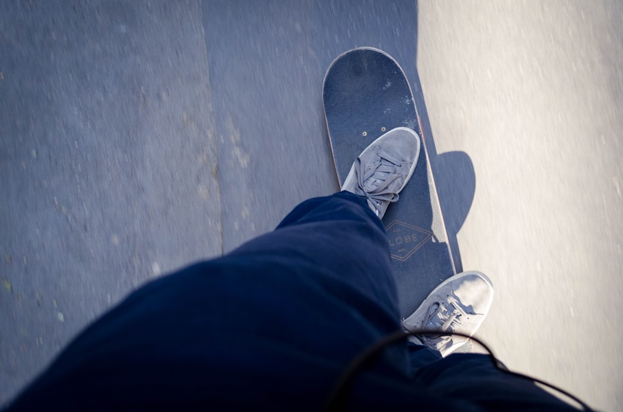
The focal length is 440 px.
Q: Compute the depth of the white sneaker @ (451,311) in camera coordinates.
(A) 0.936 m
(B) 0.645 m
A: (A) 0.936 m
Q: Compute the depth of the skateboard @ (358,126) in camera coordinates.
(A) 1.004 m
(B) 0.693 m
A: (A) 1.004 m
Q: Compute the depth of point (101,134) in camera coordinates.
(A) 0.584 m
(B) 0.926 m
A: (B) 0.926 m
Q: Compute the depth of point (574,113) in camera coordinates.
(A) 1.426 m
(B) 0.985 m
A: (B) 0.985 m
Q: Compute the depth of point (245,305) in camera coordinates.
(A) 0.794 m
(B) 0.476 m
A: (B) 0.476 m
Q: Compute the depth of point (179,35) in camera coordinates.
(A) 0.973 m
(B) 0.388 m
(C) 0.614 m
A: (A) 0.973 m
